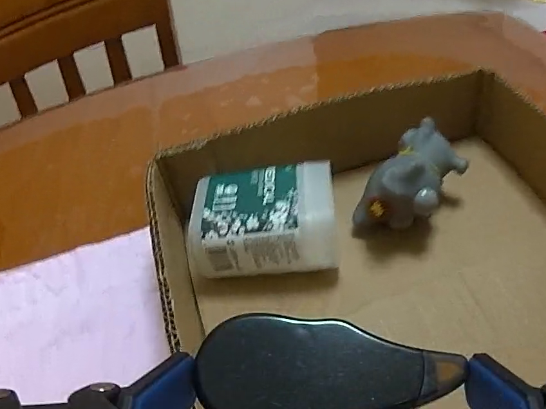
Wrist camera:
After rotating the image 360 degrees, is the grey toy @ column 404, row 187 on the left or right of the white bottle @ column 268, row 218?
Right.
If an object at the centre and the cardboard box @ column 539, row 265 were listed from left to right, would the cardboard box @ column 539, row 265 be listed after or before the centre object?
After.
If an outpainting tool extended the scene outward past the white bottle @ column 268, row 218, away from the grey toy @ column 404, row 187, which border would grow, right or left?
Left.
